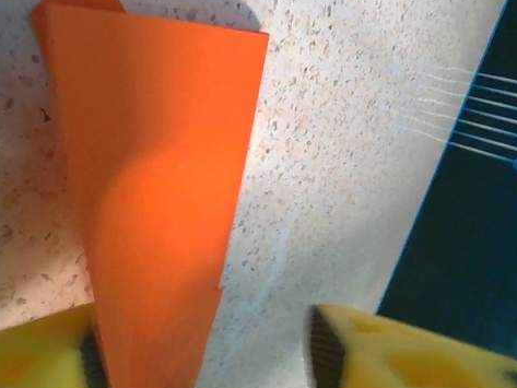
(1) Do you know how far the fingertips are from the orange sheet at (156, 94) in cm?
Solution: 5.6 cm.
